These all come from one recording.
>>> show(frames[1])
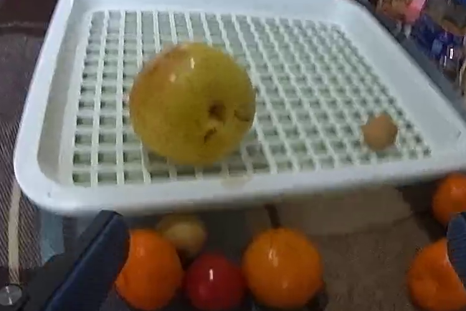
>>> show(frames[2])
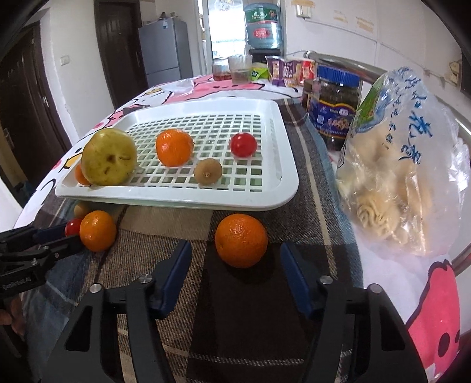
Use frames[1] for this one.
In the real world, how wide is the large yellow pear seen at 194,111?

6.9 centimetres.

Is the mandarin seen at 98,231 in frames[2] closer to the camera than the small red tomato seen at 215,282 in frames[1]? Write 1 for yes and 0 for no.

1

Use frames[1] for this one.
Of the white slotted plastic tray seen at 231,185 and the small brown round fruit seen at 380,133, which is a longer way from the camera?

The small brown round fruit.

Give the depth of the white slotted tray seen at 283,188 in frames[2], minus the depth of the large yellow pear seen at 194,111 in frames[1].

-5.2 centimetres.

